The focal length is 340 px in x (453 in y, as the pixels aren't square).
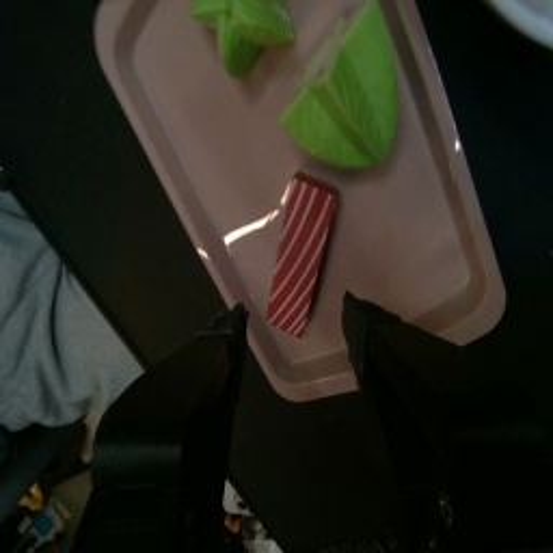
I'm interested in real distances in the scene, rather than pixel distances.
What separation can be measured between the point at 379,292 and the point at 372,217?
0.04 meters

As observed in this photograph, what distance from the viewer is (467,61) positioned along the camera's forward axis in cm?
15.6

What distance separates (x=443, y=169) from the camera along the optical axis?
17.0 centimetres

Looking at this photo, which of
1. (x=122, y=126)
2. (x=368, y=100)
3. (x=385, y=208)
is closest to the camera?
(x=368, y=100)

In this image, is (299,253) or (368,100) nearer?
(368,100)

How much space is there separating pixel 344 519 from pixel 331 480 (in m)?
0.03

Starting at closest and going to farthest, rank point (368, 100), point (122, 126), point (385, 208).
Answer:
point (368, 100), point (385, 208), point (122, 126)

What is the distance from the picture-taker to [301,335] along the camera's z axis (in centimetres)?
21.8

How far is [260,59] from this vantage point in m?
0.18

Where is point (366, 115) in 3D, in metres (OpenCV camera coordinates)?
(0.040, -0.055, 0.154)

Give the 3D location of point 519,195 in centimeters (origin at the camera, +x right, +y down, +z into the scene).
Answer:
(11.9, -2.9, 16.5)

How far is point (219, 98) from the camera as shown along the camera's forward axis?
196mm

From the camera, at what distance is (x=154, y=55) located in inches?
7.98

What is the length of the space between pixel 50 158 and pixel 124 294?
9.5 cm

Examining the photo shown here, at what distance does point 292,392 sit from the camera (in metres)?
0.23

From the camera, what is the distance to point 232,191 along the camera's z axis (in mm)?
212

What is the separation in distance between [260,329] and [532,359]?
0.16m

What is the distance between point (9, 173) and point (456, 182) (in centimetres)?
33.1

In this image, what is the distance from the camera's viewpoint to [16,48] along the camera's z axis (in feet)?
0.78

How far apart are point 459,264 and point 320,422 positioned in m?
0.13

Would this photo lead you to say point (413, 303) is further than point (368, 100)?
Yes

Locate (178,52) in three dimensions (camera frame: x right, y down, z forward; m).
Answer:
(-0.058, -0.097, 0.197)
